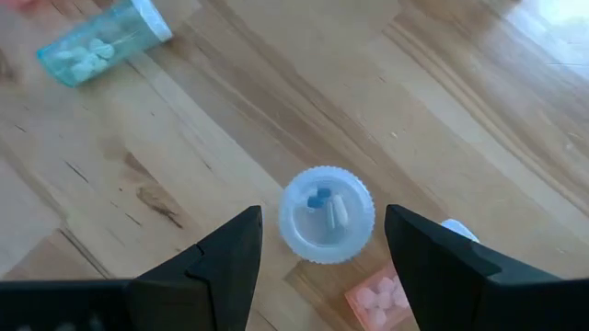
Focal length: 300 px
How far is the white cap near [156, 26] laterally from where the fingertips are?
8.7 centimeters left
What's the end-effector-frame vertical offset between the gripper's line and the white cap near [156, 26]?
7.0 centimeters up
